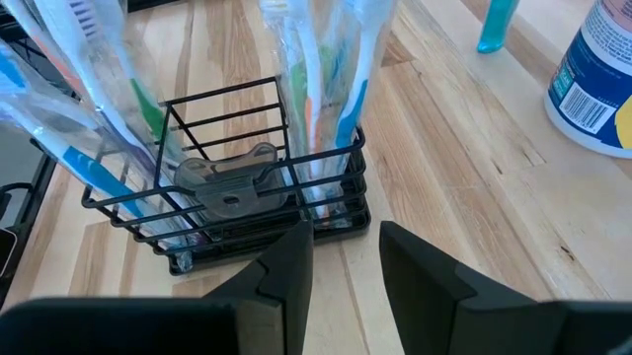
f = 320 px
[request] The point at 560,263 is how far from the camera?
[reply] 210 mm.
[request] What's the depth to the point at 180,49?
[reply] 432 mm.
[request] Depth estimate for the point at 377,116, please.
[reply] 309 mm.
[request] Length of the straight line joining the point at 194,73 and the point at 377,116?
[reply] 238 mm.
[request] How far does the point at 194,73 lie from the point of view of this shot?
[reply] 395 mm.
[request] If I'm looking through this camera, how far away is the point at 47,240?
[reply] 282 mm.
